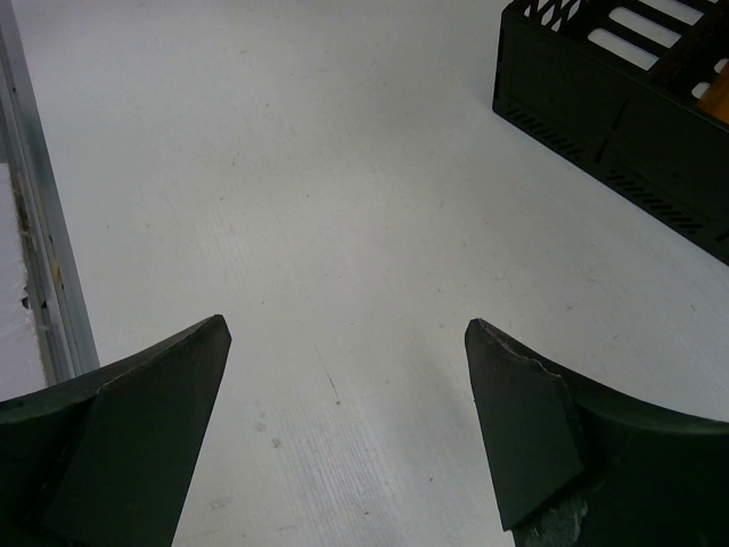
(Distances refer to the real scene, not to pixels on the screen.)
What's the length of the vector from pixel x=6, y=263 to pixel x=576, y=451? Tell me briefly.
Roughly 45.7 cm.
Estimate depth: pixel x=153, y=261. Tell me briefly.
About 34.9 cm from the camera.
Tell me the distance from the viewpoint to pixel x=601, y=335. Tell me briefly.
That's 26.9 cm.
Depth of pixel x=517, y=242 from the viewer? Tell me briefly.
It's 29.6 cm away.
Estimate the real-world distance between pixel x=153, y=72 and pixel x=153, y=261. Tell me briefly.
Approximately 19.1 cm.
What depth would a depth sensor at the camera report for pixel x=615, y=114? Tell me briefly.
24.2 cm or so.
